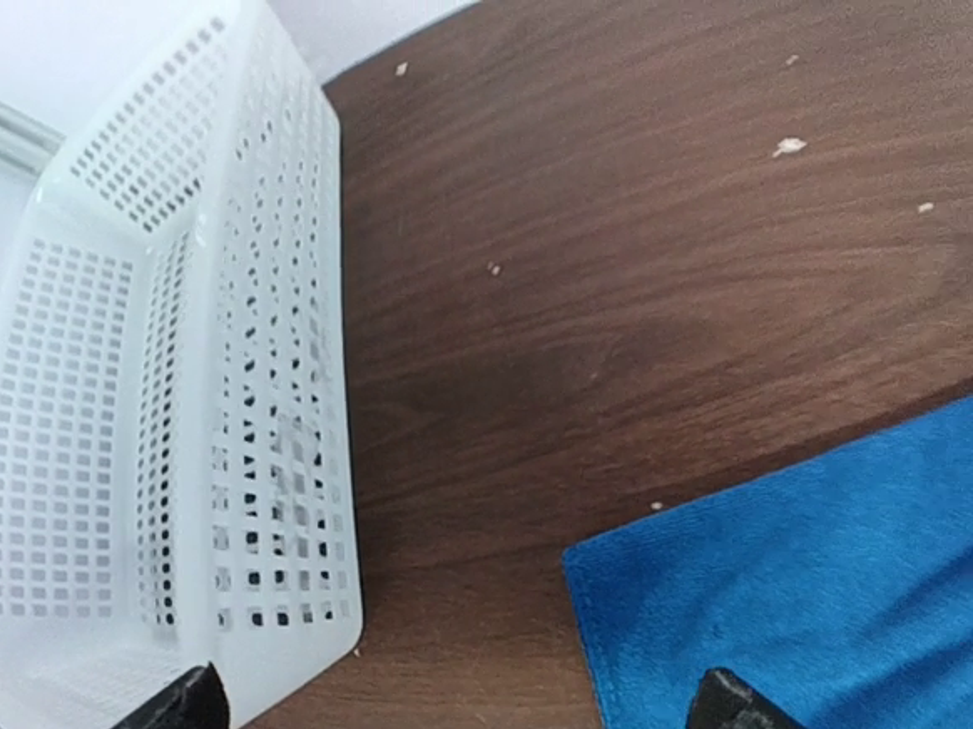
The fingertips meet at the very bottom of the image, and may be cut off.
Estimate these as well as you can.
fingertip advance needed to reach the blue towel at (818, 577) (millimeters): 43
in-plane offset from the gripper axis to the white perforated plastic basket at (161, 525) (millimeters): left: 170 / down: 89
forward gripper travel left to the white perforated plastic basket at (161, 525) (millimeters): 174
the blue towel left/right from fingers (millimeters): right: 106
